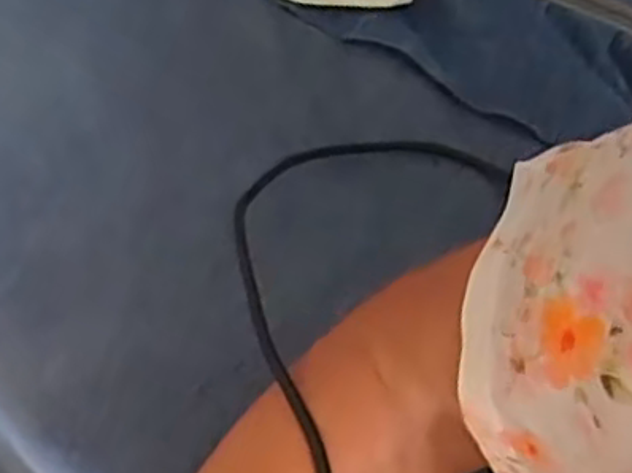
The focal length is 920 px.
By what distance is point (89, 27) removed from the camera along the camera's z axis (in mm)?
532

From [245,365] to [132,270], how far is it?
74 millimetres

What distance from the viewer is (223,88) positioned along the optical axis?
0.529 meters

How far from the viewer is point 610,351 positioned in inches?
9.87

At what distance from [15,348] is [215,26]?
0.774 feet

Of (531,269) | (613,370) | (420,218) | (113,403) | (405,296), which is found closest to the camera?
(613,370)

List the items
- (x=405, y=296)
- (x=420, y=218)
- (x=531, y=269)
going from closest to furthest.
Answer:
(x=531, y=269), (x=405, y=296), (x=420, y=218)

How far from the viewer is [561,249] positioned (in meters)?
0.266

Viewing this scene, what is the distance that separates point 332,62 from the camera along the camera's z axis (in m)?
0.543

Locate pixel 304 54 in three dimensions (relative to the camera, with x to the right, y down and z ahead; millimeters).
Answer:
(-7, -108, 548)

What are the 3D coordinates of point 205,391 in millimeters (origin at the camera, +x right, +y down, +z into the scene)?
(-50, 70, 418)

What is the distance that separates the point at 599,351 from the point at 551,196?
0.051m

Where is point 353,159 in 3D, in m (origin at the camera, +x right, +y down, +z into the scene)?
(0.020, -0.041, 0.495)

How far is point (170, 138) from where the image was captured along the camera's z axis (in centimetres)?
50.2

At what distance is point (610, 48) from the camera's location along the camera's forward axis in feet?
1.885

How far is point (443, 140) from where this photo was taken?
20.18 inches

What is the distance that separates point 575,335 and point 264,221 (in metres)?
0.223

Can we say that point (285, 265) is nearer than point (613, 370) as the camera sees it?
No

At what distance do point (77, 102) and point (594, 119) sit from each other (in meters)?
0.289

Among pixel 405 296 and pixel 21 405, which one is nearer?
pixel 405 296

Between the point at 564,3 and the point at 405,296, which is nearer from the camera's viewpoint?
the point at 405,296

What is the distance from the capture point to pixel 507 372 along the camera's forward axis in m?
0.286

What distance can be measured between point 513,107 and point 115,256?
243mm
